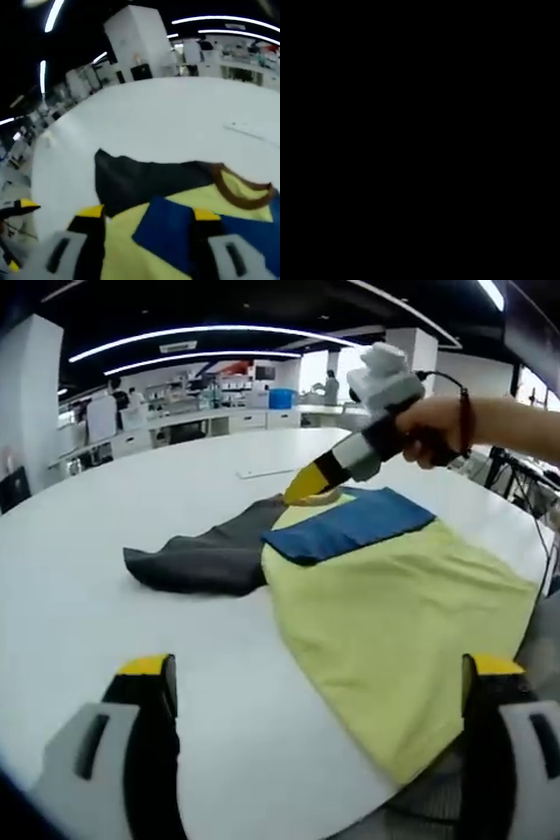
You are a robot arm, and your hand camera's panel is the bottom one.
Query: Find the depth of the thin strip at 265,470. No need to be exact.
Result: Looks like 58 cm.
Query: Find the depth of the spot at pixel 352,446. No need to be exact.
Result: Looks like 19 cm.
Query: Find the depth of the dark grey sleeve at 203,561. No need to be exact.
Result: Looks like 28 cm.
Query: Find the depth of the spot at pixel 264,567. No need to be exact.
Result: Looks like 29 cm.
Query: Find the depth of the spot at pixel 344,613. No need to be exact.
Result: Looks like 24 cm.
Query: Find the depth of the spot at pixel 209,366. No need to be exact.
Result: Looks like 464 cm.
